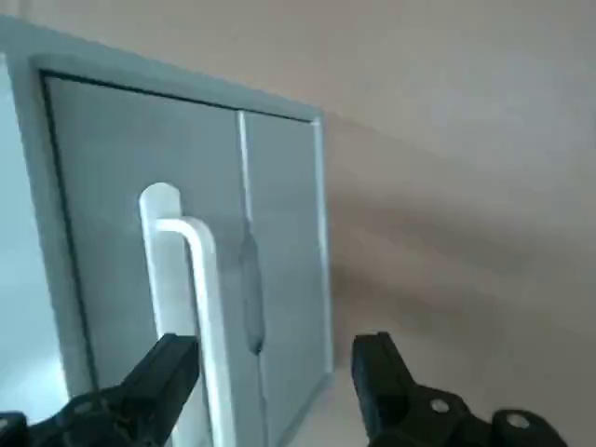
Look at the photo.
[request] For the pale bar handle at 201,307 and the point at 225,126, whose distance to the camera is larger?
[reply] The point at 225,126 is deeper.
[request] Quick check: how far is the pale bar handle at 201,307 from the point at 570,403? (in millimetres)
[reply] Just about 393 mm.
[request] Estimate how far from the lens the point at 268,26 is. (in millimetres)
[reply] Somewhere near 434 mm.
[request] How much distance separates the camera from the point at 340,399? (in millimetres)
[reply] I'd say 482 mm.
